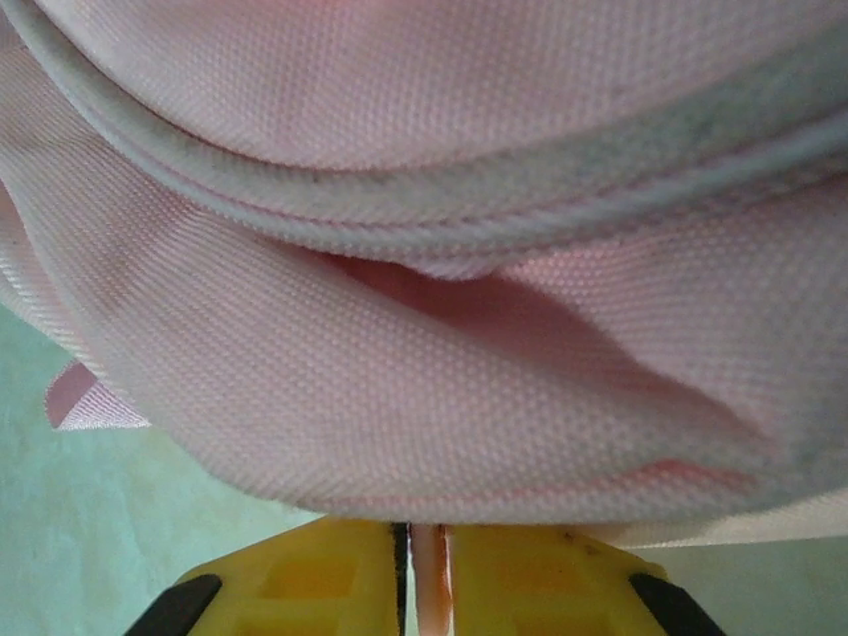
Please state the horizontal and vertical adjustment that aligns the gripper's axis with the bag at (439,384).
right: 0 centimeters, up: 4 centimeters
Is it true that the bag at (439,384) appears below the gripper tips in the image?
no
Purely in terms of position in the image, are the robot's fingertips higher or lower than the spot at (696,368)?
lower
